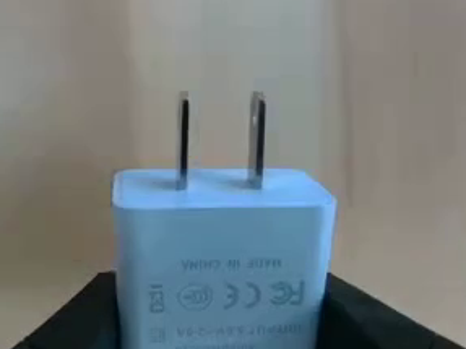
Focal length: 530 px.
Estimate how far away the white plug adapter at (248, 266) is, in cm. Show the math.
True span: about 3.6 cm
Edge pixels: (117, 270), (328, 265)
Apparent span = sqrt((328 - 117)^2 + (270 - 265)^2) = 211 px
Depth = focal length * true span / apparent span = 530 * 3.6 / 211 = 9.0 cm
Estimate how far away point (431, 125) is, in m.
0.141
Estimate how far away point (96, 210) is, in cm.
13.7
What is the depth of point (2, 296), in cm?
13.8
